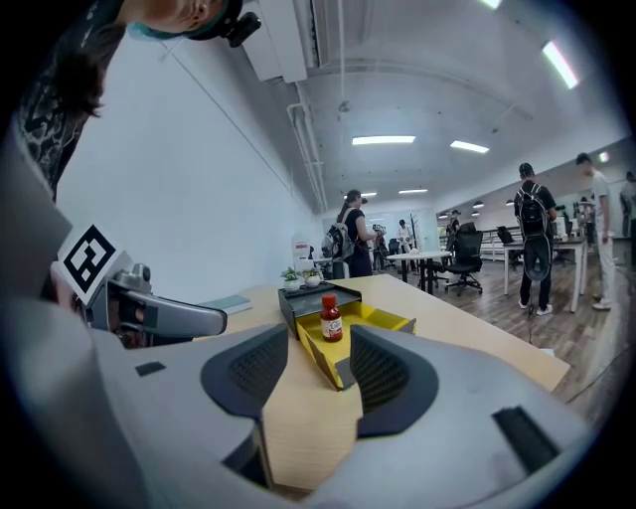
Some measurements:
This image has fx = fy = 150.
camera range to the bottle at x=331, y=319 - 30.4 cm
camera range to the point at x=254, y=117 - 140.3 cm
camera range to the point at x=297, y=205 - 330.0 cm
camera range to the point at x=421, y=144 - 306.2 cm
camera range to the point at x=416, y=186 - 461.0 cm
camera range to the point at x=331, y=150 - 350.0 cm
